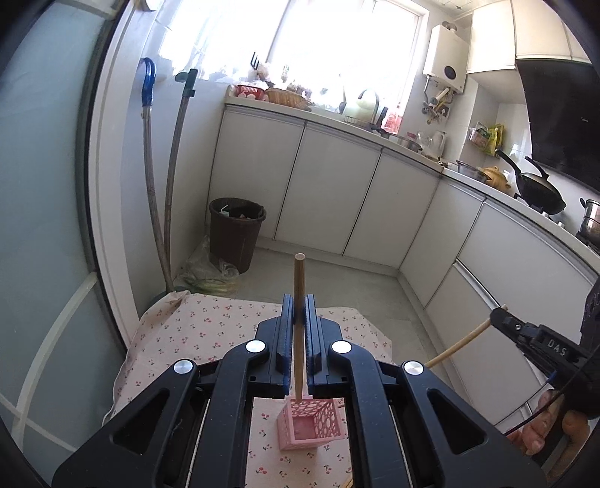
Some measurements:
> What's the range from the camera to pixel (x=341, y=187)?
112.9 cm or so.
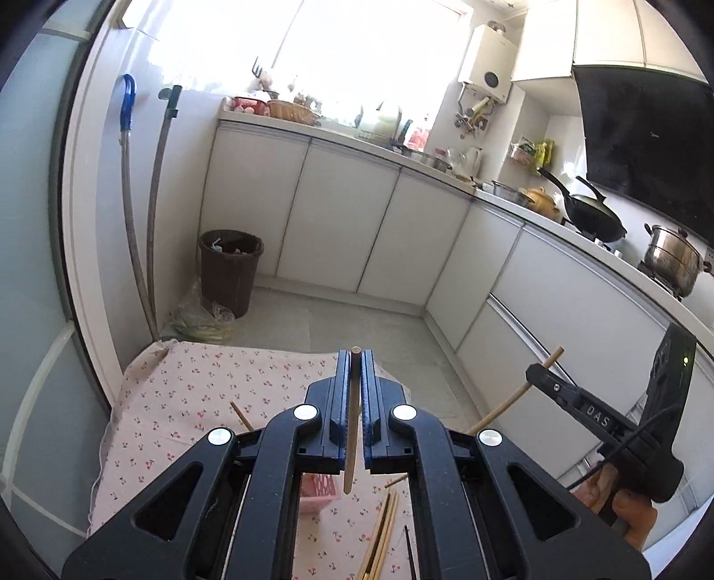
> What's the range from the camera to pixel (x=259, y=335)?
100.4 cm or so.
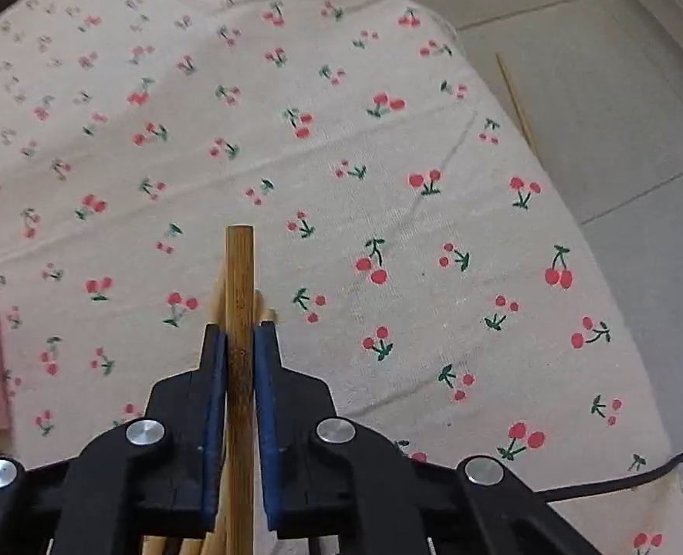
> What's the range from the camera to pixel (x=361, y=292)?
18.2 cm or so.
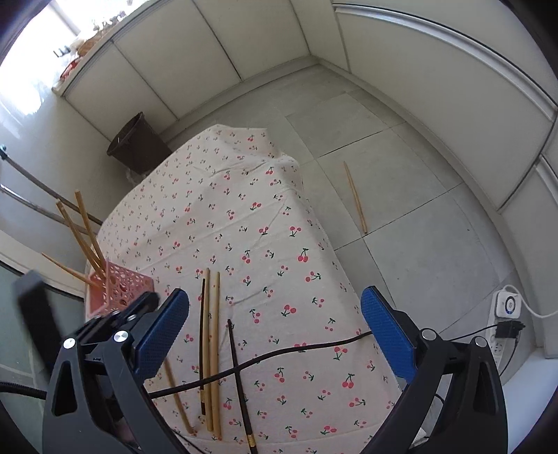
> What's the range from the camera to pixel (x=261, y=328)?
23.1 cm or so.
